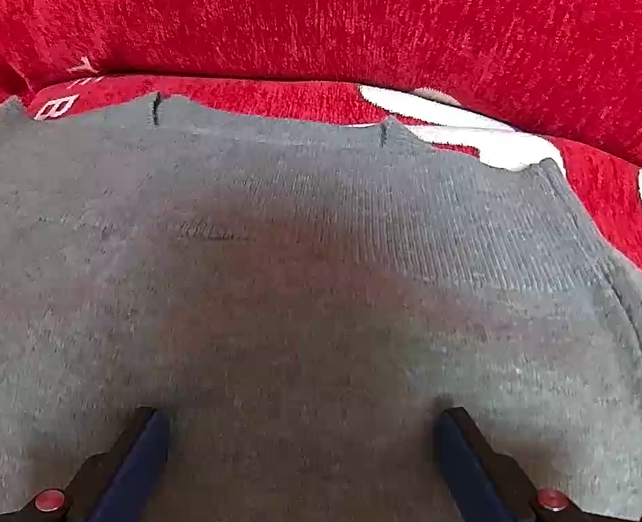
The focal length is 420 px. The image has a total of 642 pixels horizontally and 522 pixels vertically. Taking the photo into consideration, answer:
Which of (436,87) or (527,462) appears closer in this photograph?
(527,462)

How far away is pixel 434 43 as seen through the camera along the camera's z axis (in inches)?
7.70

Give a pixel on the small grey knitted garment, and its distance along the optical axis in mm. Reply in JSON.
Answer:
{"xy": [297, 319], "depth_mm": 134}

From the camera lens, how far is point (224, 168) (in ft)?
0.603

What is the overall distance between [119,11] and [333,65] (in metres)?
0.136

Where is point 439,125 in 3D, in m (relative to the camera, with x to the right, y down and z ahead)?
(0.069, -0.080, 0.229)

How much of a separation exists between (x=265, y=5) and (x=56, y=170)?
0.452 ft

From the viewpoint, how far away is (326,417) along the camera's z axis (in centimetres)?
11.4

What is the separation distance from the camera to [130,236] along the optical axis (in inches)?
6.01

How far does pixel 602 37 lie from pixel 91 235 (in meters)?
0.258

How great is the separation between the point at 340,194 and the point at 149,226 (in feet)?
0.259

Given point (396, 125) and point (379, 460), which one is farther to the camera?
point (396, 125)

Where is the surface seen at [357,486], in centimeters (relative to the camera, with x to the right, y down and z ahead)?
(1.0, 6.1, 10.2)

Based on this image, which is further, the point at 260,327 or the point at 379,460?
the point at 260,327

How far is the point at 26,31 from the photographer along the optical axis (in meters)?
0.217

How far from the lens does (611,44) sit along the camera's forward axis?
0.518 feet

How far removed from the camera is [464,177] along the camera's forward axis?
0.188 metres

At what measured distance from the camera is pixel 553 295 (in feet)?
0.486
